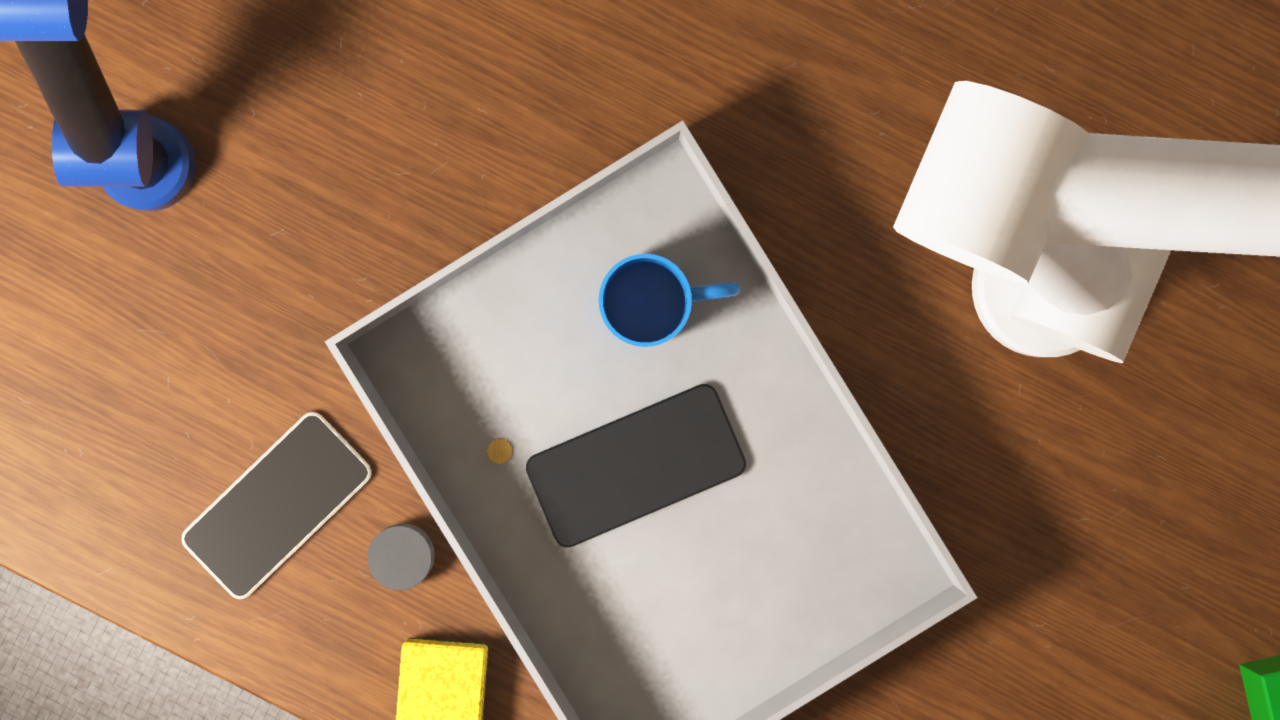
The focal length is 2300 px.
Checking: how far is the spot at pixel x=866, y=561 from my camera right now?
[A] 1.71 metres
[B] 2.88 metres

A

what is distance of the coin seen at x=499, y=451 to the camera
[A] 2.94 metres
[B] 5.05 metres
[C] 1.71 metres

C

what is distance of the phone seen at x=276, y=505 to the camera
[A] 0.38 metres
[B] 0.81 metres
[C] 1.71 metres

C

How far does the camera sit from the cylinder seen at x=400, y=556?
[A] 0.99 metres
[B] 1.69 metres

B

